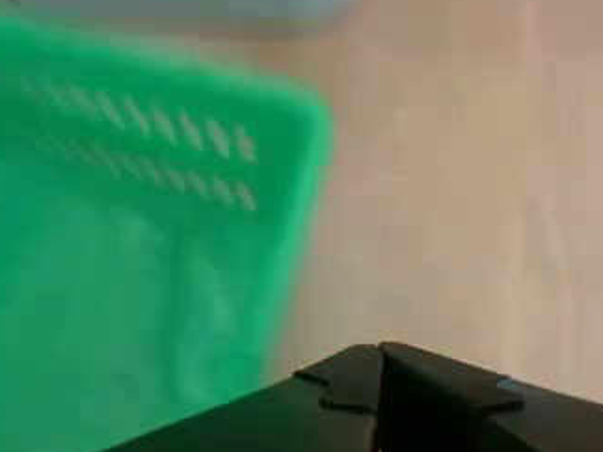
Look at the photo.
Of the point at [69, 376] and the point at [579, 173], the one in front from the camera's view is the point at [69, 376].
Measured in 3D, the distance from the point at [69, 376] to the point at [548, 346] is 6.6 in.
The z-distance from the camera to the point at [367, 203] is 9.2 in.
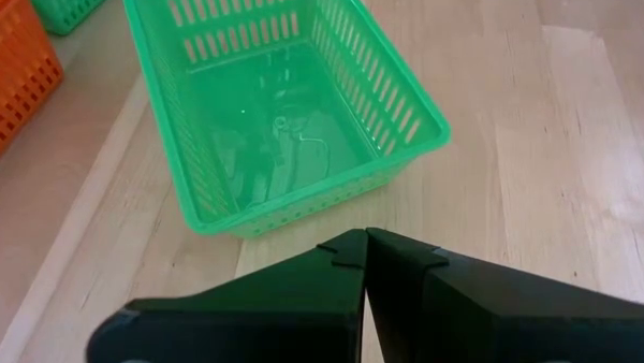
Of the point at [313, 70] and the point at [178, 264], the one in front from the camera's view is the point at [178, 264].
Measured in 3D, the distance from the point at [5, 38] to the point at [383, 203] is 9.1 in.
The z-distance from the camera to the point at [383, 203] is 8.4 in.
